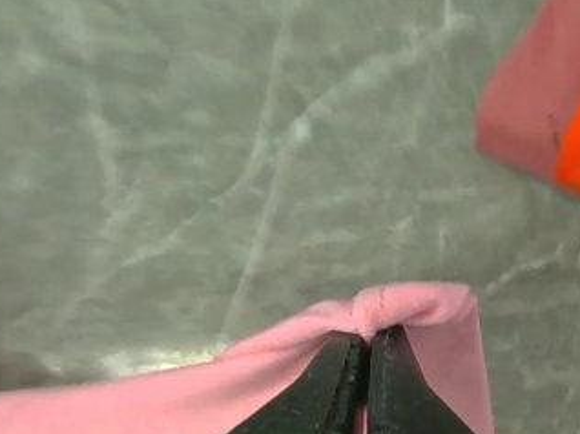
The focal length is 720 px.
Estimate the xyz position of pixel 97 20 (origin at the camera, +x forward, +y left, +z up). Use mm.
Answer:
(579, 144, 149)

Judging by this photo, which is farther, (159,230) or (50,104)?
(50,104)

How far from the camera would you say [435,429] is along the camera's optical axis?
0.283 ft

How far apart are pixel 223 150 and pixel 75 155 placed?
4.29 inches

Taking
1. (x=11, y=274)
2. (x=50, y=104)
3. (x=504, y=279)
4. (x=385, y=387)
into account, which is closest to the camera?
(x=385, y=387)

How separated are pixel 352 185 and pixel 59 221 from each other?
0.689 ft

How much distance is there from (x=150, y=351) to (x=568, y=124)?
0.308 m

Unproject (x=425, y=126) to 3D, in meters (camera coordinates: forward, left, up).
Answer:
(0.503, -0.096, 0.064)

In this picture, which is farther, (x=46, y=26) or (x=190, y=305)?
(x=46, y=26)

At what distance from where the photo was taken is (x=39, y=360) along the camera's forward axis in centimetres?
50.8

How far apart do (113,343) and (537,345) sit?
28.2 centimetres

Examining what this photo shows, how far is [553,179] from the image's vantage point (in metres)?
0.440

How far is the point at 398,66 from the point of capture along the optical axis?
1.707 ft

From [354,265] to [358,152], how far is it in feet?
0.268

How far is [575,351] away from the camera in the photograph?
43.8cm

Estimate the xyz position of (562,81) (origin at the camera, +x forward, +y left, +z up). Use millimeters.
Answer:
(430, -169, 85)

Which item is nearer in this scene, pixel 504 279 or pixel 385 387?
pixel 385 387

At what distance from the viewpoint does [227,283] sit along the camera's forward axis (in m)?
0.498

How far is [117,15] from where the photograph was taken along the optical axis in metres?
0.577

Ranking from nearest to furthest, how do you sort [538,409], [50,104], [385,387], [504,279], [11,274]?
[385,387]
[538,409]
[504,279]
[11,274]
[50,104]

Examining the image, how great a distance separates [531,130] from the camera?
1.429ft

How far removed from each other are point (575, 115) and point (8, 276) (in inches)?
15.57

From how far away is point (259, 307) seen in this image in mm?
488
